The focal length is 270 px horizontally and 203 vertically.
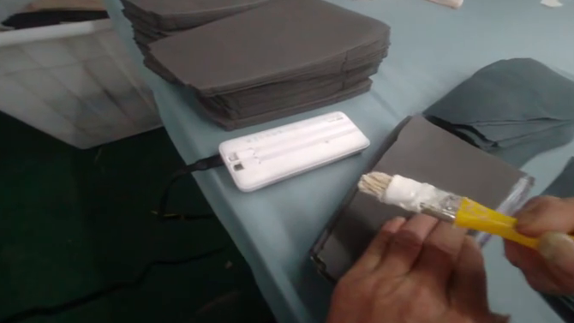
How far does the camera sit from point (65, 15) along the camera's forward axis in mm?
865

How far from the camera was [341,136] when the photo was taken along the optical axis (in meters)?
0.283

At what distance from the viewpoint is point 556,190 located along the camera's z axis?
0.308 meters

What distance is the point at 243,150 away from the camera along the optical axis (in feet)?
0.883

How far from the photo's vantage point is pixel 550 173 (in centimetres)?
32.4

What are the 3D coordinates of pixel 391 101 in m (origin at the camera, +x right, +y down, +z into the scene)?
(0.143, -0.107, 0.345)

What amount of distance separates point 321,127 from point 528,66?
0.339 meters

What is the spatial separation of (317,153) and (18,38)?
2.623ft

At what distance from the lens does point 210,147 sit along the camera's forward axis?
0.299 meters

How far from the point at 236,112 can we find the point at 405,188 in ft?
0.632

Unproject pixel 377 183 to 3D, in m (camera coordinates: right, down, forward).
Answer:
(0.059, 0.018, 0.179)

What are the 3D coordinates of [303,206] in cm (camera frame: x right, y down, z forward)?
(1.6, 5.2, 27.1)

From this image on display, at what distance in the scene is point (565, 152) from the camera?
341 millimetres

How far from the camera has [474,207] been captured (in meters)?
0.151

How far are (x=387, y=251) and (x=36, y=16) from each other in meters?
1.352

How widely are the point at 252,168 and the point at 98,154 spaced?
43.35 inches

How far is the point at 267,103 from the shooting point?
0.938 feet

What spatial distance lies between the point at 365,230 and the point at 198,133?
0.212 m
